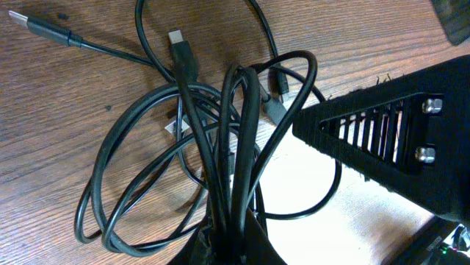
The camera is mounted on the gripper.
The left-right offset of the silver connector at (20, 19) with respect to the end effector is 3.9 inches to the left.
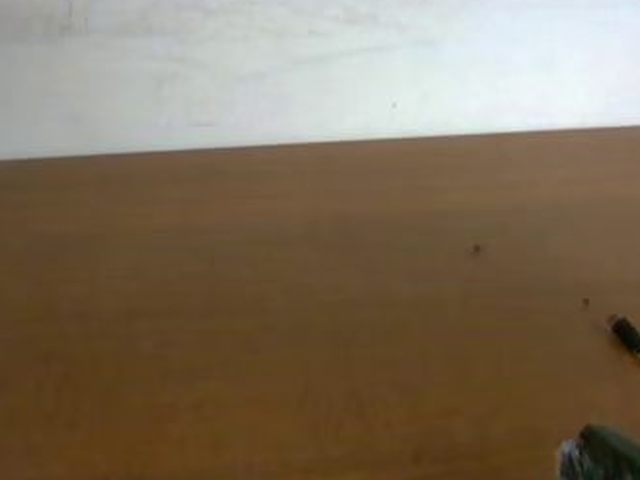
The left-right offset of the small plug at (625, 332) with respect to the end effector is 7.8 inches to the right.
